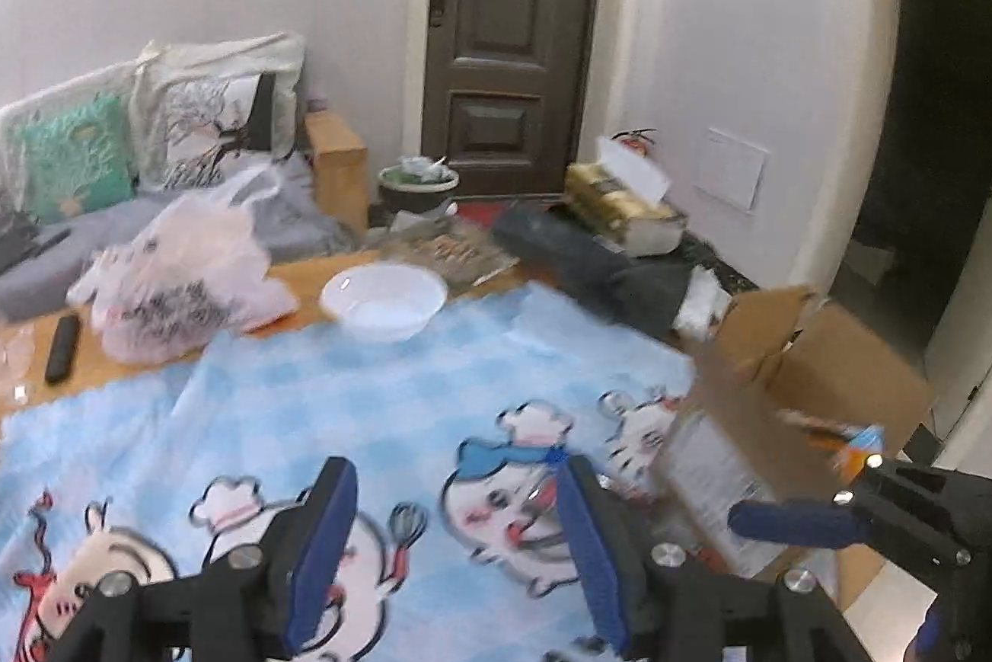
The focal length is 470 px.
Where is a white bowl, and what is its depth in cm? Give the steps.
Location: (384, 299)
Endpoints: (324, 287), (437, 312)
Size in pixels = √((437 - 324)² + (312 - 287)²) = 116 px
Physical size ≈ 13.9 cm
Depth = focal length × physical size / size in pixels = 470 × 13.9 / 116 = 56.3 cm
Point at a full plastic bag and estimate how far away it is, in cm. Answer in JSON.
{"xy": [193, 287], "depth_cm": 40.2}
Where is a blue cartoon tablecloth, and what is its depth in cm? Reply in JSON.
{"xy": [323, 409], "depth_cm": 42.6}
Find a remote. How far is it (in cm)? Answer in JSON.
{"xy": [62, 348], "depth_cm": 44.0}
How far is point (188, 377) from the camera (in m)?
0.438
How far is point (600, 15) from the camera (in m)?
1.786
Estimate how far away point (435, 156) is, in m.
2.049
